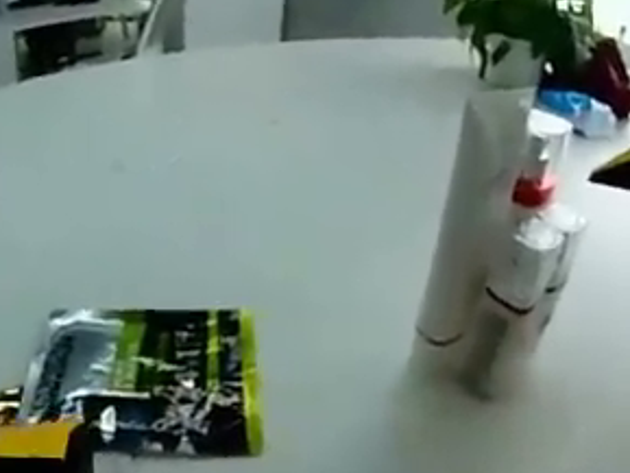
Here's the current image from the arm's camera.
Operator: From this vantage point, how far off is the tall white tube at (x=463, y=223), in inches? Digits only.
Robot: 8.9
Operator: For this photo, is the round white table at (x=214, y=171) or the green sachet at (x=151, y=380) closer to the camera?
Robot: green sachet
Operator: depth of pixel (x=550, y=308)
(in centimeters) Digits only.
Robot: 25.5
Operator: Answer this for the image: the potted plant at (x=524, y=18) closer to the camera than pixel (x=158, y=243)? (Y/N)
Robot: N
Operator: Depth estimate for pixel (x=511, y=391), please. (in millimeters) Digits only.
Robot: 280
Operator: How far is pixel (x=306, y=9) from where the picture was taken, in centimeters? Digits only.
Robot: 340.3
